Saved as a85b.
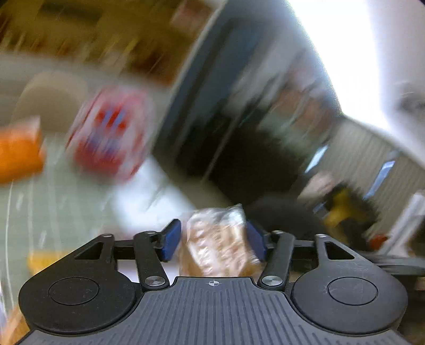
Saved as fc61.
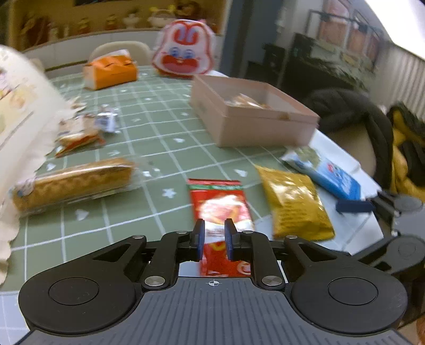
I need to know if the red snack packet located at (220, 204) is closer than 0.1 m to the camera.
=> No
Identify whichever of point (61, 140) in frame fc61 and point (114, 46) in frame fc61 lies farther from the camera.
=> Point (114, 46) in frame fc61
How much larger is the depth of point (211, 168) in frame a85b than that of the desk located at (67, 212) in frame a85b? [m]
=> 2.25 m
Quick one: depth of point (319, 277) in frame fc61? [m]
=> 0.06 m
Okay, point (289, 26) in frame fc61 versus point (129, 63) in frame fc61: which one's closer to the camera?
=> Point (129, 63) in frame fc61
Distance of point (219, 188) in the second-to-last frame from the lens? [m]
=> 2.44 m
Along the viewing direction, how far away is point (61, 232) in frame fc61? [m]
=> 0.15 m
